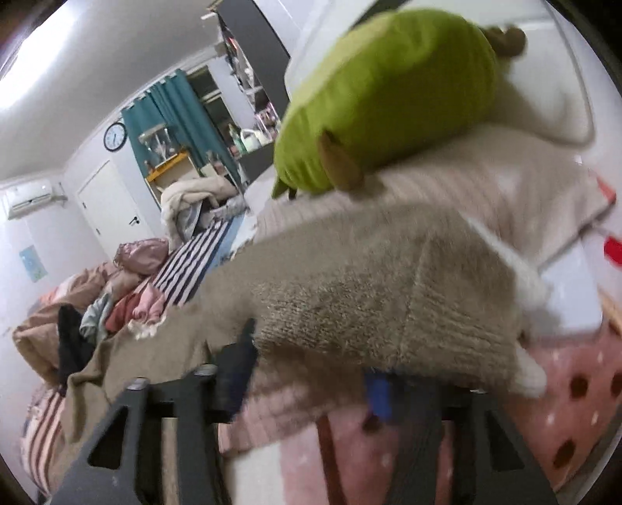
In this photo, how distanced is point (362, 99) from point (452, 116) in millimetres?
76

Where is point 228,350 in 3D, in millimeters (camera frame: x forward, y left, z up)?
(83, 29, -32)

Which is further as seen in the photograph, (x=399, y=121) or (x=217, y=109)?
(x=217, y=109)

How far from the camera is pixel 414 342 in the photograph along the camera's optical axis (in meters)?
0.071

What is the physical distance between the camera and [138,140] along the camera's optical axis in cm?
221.9

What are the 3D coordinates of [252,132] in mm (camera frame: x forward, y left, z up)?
(1810, 453, 1148)

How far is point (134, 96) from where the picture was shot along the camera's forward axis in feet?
6.400

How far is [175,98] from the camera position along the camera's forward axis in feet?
6.966

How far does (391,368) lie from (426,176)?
0.493 ft

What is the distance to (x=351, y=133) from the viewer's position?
0.173 metres

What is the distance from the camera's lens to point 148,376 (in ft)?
0.923

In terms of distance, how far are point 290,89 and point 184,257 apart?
1058 mm

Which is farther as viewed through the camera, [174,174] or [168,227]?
[174,174]

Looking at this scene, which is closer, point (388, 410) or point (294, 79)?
point (388, 410)

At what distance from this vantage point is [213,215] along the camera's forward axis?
1.869 metres

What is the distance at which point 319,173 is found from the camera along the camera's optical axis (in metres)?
0.266

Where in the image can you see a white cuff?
[525, 373]

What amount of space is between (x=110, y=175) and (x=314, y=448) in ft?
12.402
